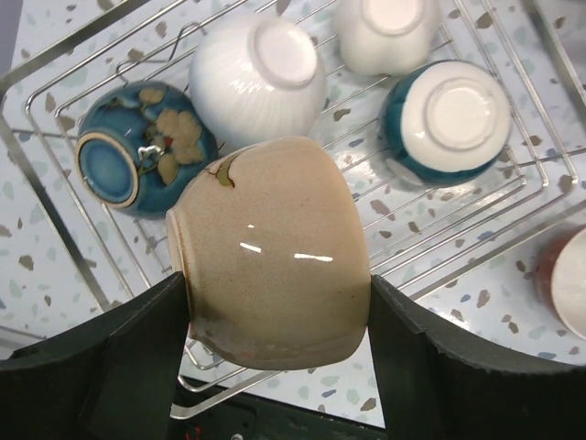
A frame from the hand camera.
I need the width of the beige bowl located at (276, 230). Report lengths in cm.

7.0cm

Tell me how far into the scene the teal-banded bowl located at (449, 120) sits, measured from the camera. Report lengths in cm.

28.5cm

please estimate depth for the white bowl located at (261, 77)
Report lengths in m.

0.256m

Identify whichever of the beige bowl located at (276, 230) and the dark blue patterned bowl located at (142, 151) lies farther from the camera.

the dark blue patterned bowl

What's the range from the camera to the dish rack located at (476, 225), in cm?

37.6cm

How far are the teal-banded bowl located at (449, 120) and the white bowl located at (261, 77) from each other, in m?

0.152m

